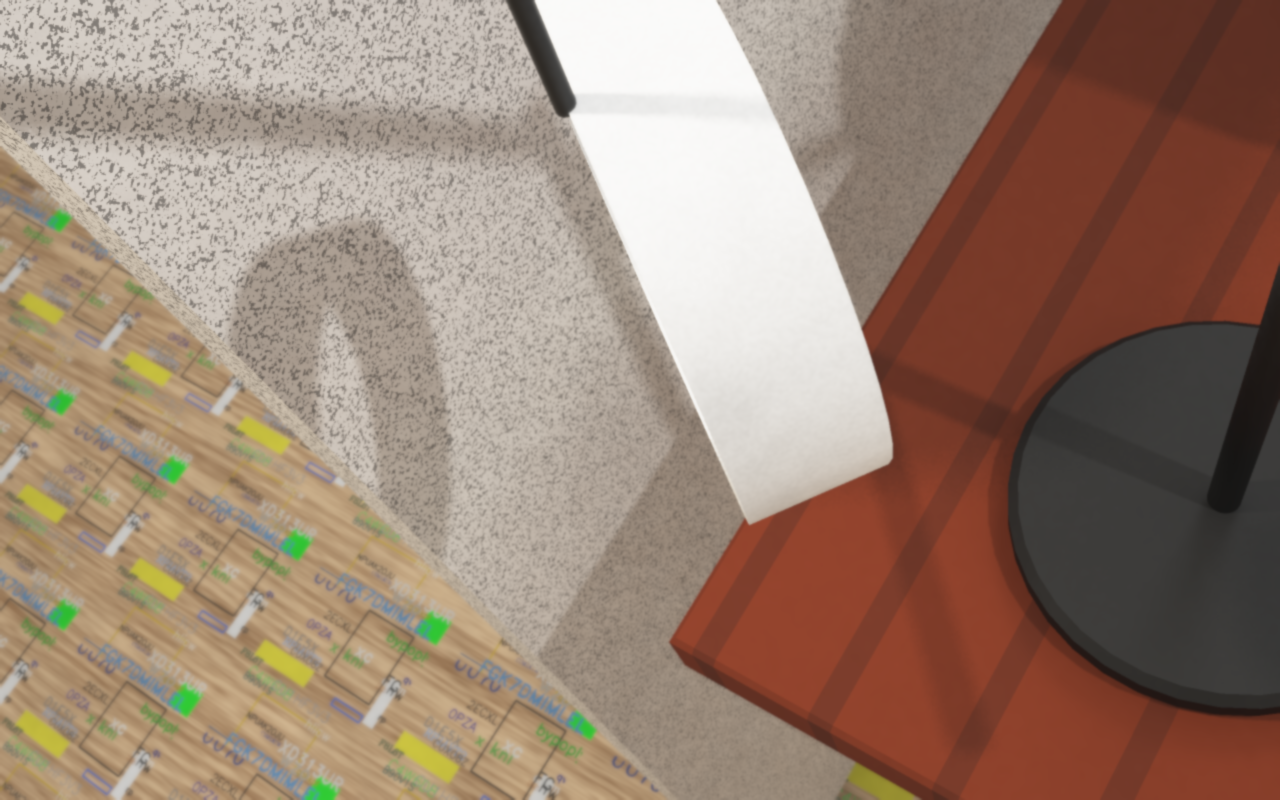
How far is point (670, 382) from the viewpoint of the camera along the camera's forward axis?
2.036 ft

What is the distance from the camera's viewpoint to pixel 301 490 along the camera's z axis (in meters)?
1.580

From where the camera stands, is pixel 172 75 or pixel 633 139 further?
pixel 172 75

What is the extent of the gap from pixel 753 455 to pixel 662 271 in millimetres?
31

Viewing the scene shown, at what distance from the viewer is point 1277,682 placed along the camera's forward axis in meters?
0.389

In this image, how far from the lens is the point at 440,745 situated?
1.410m

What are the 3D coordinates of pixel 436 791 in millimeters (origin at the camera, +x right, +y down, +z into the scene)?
(-198, 382, 1390)

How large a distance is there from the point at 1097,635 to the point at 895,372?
0.364ft

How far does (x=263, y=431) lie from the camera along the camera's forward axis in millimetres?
1627

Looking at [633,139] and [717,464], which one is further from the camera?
[717,464]

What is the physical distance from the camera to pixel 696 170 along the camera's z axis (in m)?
0.184

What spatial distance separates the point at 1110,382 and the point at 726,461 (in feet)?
0.901

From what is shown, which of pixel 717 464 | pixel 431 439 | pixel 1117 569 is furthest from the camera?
pixel 717 464

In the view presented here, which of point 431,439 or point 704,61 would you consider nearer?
point 704,61

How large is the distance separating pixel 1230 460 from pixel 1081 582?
56 millimetres

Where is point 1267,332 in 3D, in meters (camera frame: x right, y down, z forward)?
(0.143, -0.015, 0.324)

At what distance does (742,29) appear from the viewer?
54.4cm

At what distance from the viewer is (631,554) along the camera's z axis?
0.662m

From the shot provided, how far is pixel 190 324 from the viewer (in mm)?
379

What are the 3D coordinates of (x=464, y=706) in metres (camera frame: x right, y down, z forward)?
(-0.175, 0.306, 1.423)

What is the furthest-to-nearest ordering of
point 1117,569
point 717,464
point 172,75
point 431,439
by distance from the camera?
point 717,464 > point 431,439 > point 1117,569 > point 172,75

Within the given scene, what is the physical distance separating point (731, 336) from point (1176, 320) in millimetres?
315

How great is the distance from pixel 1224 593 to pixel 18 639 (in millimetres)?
1465
